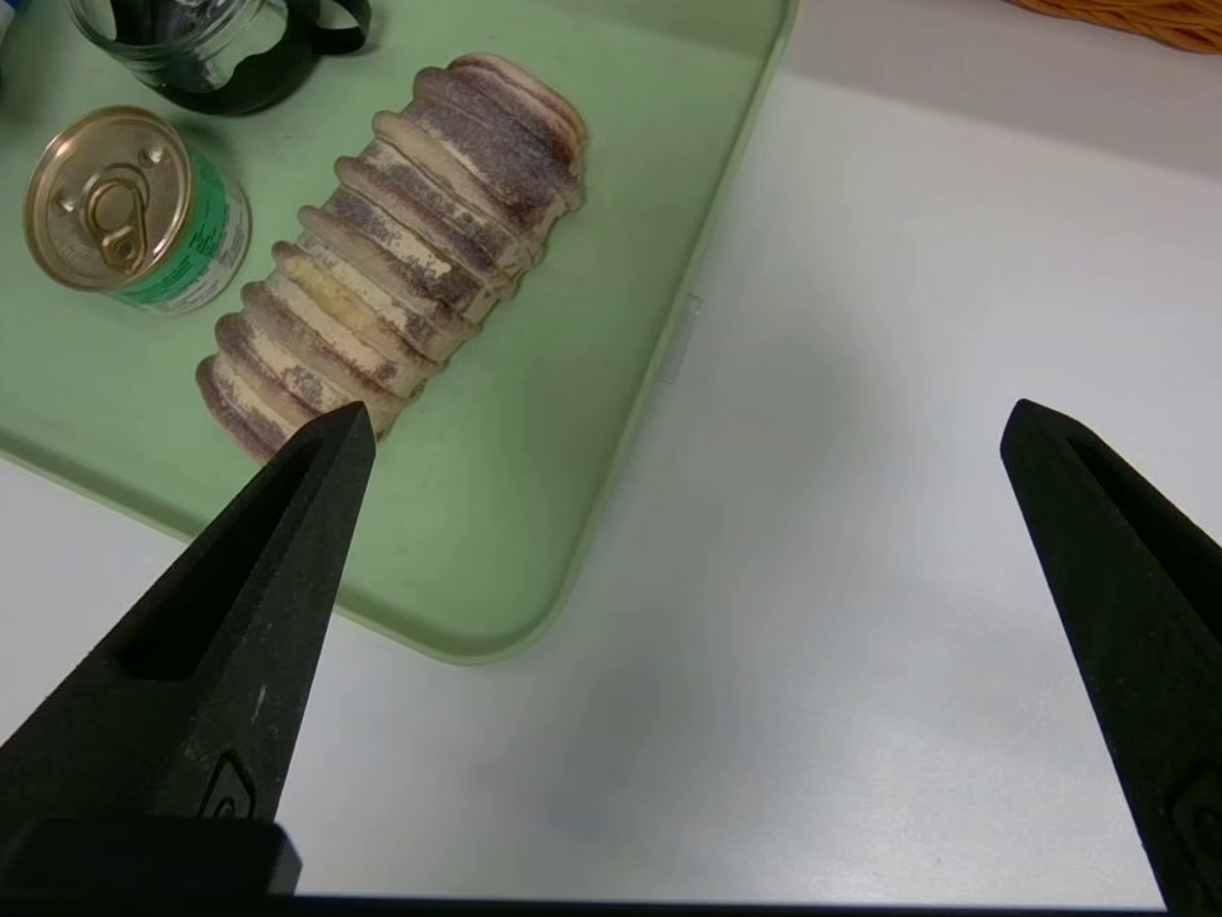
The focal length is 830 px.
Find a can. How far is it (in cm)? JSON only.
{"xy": [134, 205], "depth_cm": 28.0}
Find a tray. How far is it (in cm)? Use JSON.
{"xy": [43, 371], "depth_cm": 31.7}
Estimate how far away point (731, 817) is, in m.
0.251
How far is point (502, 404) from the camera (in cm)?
28.2
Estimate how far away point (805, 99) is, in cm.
28.0
